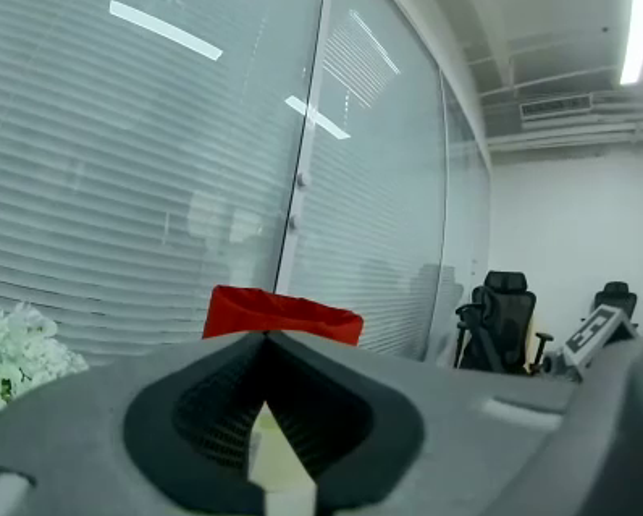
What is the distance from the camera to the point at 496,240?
2968 millimetres

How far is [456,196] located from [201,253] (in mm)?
1603

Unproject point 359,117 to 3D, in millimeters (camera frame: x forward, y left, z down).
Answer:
(665, -128, -415)

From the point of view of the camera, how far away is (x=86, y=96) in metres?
0.20

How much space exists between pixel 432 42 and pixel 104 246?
204.3 cm

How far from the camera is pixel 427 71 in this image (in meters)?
1.13

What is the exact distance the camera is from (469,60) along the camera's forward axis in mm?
2188

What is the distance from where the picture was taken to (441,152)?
1.26m

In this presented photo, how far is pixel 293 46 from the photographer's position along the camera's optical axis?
0.46 meters

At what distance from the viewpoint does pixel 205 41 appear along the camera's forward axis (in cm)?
31.0

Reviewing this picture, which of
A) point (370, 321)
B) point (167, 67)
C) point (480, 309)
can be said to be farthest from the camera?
point (480, 309)

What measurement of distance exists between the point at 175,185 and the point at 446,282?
59.63 inches

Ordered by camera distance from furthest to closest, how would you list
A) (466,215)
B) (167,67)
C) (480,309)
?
(466,215) > (480,309) > (167,67)

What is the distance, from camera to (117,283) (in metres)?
0.29

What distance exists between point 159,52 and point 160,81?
5.8 centimetres

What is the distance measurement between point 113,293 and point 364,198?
0.65m

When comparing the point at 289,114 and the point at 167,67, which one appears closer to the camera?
the point at 167,67

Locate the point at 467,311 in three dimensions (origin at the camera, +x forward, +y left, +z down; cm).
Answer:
(107.1, -66.1, 25.0)

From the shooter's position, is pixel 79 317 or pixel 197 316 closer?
pixel 79 317

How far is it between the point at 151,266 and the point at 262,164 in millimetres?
282

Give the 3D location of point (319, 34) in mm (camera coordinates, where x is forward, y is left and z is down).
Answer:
(510, -23, -605)

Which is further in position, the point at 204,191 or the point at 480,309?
the point at 480,309

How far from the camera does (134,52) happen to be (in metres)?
0.23
